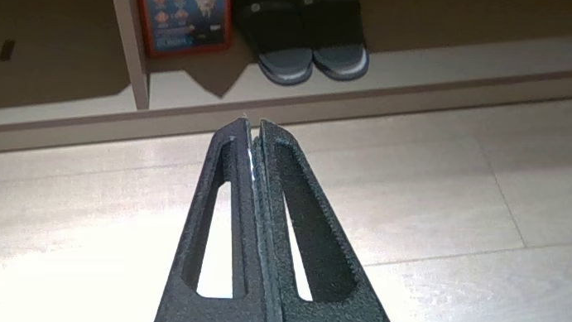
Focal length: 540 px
Query: From this vantage point, how far off is the floor located at 71,288? (Unit: centimeters)
Result: Roughly 71.3 cm
Query: Please compare the point at 531,5 and the point at 467,273 and say which is nearer to the camera.
Result: The point at 467,273
Query: Depth estimate for the point at 482,100, please. (Unit: centimeters)
Result: Roughly 93.6 cm
Query: The floor located at 71,288 is how far from the point at 531,5? (Unit: centimeters)
Result: Roughly 87.9 cm
Query: Quick one: depth of the point at 447,167? (Unit: centimeters)
Result: Roughly 88.7 cm
Query: I'd like to know the distance between the point at 482,100 and the point at 446,9. (Unit: centimeters)
Result: Roughly 16.9 cm
